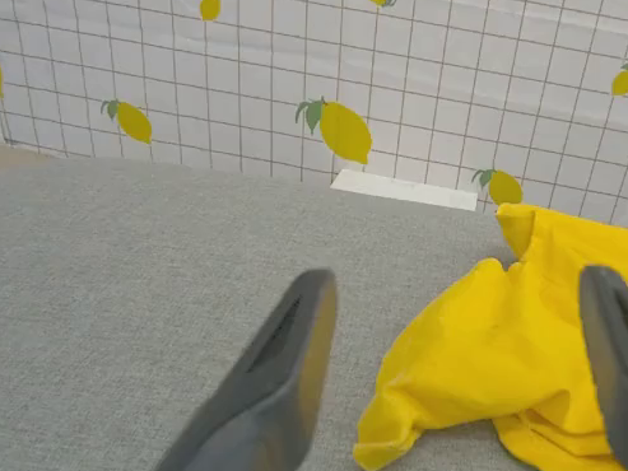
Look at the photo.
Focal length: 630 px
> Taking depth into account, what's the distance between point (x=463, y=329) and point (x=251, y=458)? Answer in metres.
0.197 metres
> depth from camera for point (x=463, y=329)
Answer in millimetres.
259 millimetres
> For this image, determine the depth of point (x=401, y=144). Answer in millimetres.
931 millimetres
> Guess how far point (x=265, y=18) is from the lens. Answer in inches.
35.4 inches
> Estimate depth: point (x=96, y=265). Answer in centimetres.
35.2 centimetres
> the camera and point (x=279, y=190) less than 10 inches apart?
No
